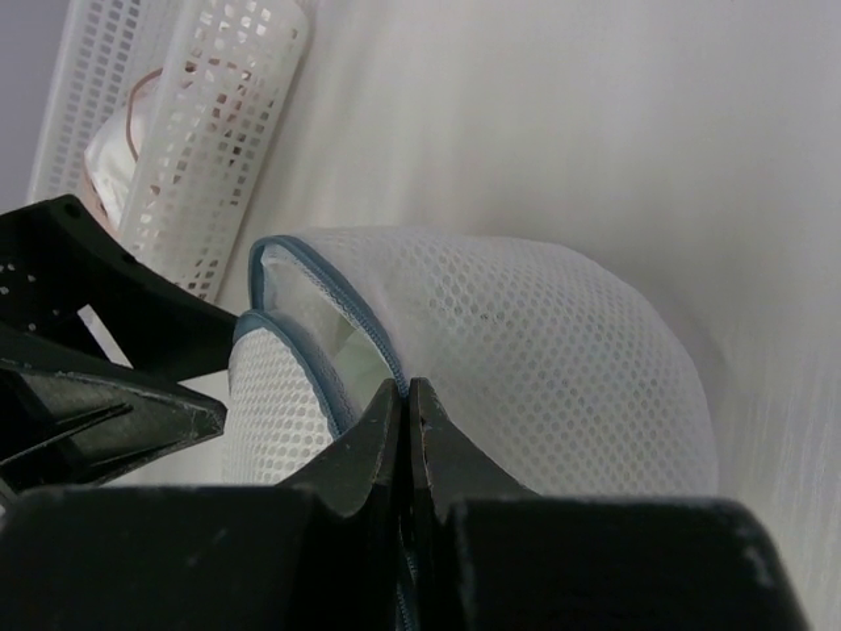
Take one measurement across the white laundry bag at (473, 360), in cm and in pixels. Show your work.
Actual span ≈ 16.4 cm
Opposite edges: (234, 352), (694, 368)
Span in the image = √((694 - 234)² + (368 - 352)²) = 460 px
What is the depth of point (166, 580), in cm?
3.0
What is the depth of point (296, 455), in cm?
14.7
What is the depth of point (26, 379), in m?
0.184
